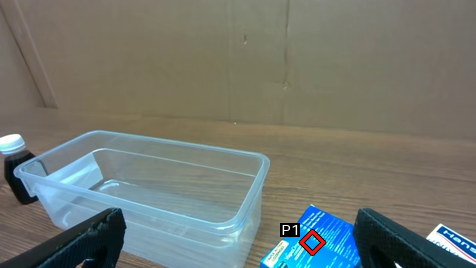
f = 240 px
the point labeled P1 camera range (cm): 26.5
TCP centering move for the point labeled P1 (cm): right by 8.4, down by 14.9
